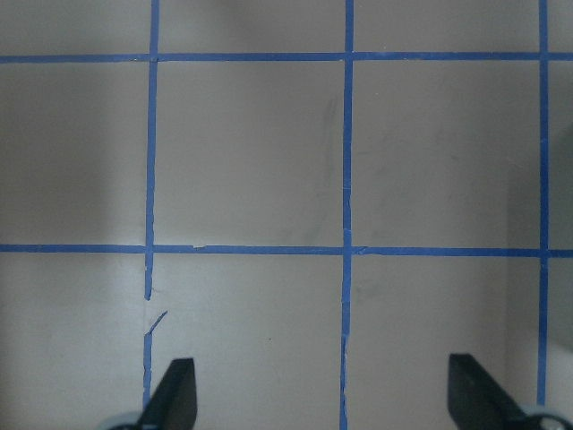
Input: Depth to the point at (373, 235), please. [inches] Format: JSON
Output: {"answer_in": 20.1}
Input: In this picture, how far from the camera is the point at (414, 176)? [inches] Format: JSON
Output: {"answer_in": 20.0}
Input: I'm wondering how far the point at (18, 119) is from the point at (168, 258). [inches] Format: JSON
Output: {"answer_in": 10.4}
